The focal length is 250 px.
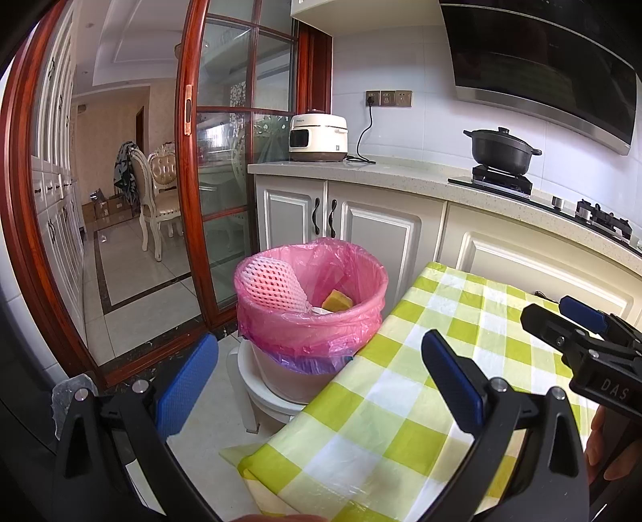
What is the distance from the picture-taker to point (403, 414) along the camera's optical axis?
0.766 ft

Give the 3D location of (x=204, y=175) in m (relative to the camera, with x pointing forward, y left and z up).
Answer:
(0.951, 0.504, 0.389)

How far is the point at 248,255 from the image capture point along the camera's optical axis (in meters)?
1.323

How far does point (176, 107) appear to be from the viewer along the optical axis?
2.370 feet

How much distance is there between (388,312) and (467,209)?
41.9cm

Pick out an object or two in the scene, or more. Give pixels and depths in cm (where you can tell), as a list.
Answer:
- black pot (501, 149): 54.2 cm
- rice cooker (318, 137): 95.6 cm
- red-framed glass door (224, 161)
- pink foam net (271, 287)
- pink bag (317, 321): 28.3 cm

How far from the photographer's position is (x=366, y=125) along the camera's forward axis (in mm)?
1150

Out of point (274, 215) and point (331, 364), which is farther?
point (274, 215)

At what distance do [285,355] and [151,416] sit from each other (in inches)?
10.68

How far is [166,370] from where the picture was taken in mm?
75

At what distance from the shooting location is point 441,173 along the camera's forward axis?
1012 millimetres

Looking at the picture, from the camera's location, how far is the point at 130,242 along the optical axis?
234.3 cm

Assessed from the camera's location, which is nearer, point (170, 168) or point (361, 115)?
point (361, 115)

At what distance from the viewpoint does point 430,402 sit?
0.243 m

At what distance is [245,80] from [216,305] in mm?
1138

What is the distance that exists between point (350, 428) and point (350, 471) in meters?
0.053

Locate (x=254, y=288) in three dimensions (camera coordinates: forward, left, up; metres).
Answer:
(0.351, 0.095, -0.035)

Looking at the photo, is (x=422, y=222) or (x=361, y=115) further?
(x=361, y=115)
